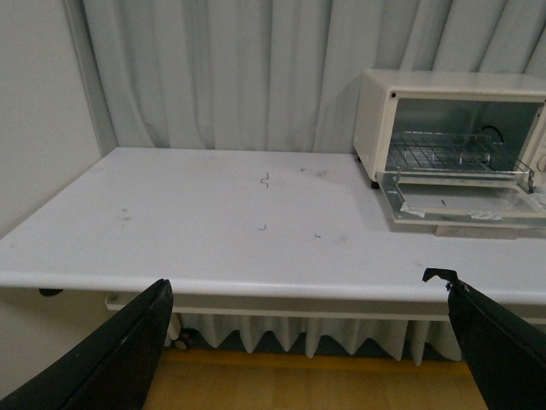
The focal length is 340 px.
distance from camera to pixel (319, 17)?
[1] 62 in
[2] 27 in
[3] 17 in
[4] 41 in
[2]
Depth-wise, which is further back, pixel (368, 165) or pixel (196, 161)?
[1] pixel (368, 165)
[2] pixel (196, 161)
[2]
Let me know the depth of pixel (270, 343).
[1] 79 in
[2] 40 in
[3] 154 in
[2]
